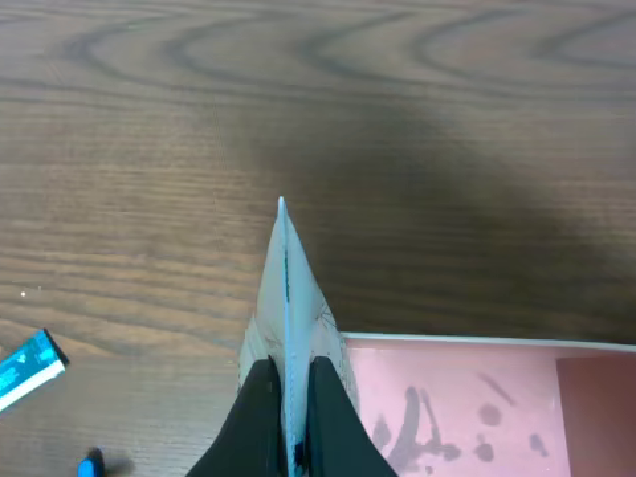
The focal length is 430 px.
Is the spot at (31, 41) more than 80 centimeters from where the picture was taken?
No.
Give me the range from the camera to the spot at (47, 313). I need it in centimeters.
Somewhere near 28.5 centimeters.
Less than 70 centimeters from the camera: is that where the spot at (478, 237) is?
Yes.
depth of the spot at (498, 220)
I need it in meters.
Roughly 0.313 meters from the viewpoint.
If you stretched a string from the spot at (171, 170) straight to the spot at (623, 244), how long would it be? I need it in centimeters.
Roughly 32.8 centimeters.
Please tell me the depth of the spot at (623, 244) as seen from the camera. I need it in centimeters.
Looks like 30.9 centimeters.
